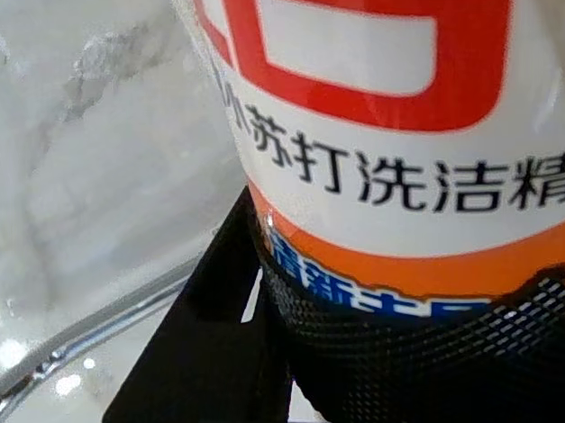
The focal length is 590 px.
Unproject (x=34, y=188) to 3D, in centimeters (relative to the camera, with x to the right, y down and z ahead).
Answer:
(-18.7, -1.9, 48.6)

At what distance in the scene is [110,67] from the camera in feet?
1.519

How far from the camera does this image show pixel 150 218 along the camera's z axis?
1.666 ft

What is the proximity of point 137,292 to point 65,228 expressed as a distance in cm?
8.5

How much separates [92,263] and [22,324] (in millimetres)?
73

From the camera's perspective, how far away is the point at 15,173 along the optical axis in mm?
479

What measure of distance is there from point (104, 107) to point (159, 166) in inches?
2.47

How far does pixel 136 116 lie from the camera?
48.0 centimetres

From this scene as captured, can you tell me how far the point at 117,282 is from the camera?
20.27 inches

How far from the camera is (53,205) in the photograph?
492 millimetres

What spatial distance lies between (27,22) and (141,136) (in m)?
0.112

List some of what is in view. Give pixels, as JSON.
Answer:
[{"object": "dish-soap bottle", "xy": [426, 72]}]

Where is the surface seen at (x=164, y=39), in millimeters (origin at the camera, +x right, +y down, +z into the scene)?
(-88, -133, 462)

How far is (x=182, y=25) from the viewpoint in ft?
1.503

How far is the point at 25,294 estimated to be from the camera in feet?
1.670
